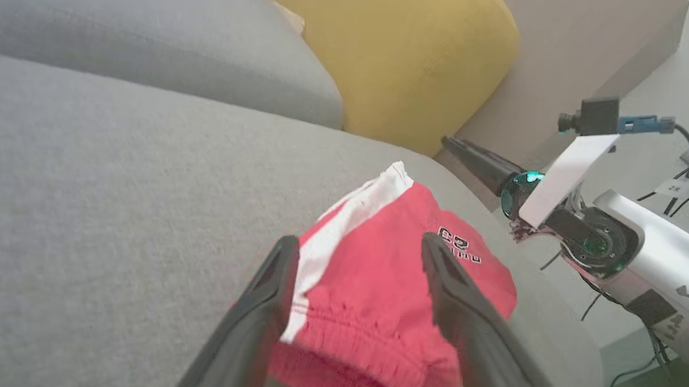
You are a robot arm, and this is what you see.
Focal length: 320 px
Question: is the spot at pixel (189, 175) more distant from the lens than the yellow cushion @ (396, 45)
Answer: No.

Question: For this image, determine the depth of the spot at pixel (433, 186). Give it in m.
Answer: 0.523 m.

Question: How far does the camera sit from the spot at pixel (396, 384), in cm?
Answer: 12.5 cm.

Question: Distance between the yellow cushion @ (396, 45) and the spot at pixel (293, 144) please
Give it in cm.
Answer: 47.7 cm.

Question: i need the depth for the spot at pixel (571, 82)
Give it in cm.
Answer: 73.1 cm.

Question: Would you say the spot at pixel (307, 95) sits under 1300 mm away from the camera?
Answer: Yes.

